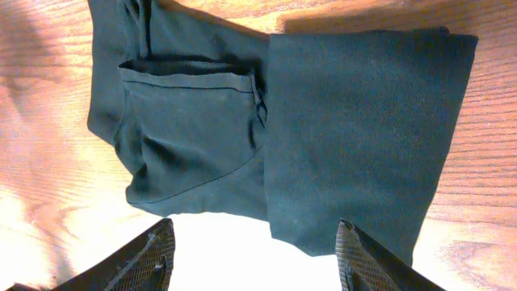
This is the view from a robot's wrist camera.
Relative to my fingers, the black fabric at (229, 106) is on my left.
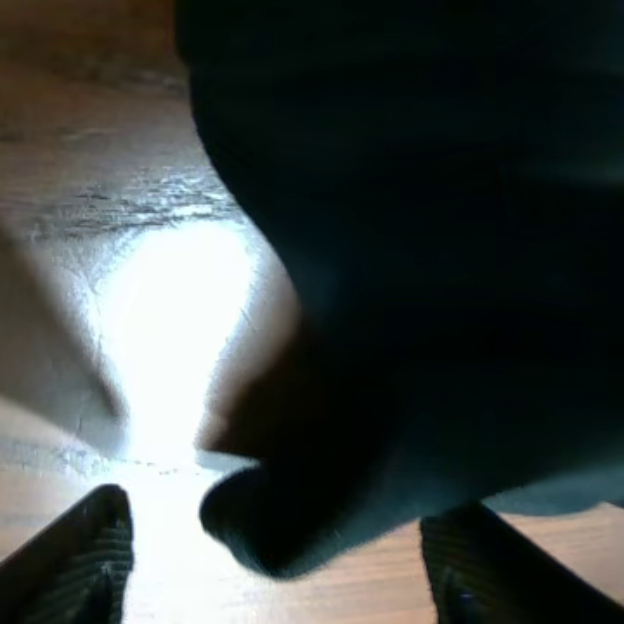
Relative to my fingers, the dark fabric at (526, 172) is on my right.
